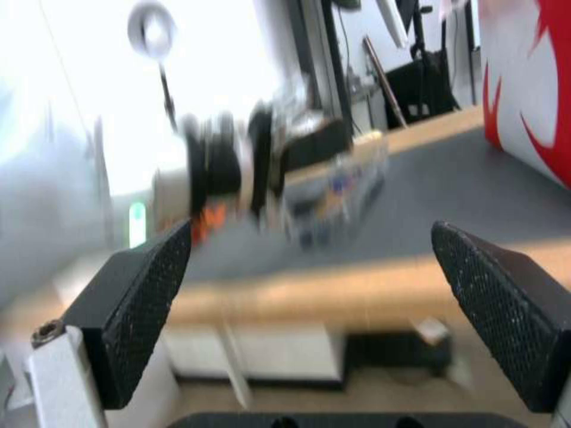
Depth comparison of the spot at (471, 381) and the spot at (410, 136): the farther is the spot at (471, 381).
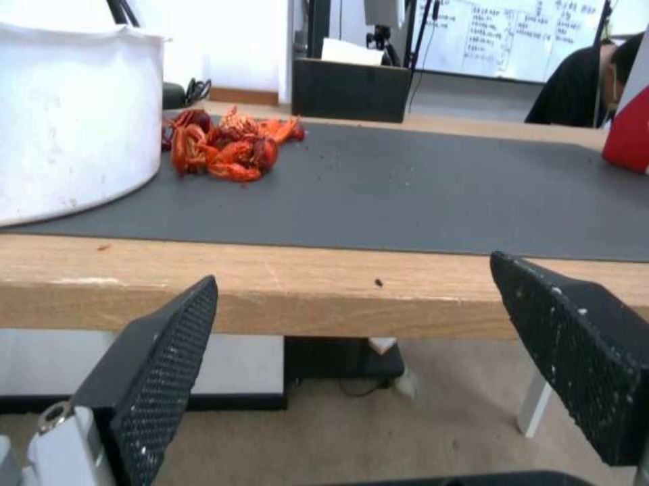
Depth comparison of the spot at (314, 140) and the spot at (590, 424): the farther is the spot at (314, 140).
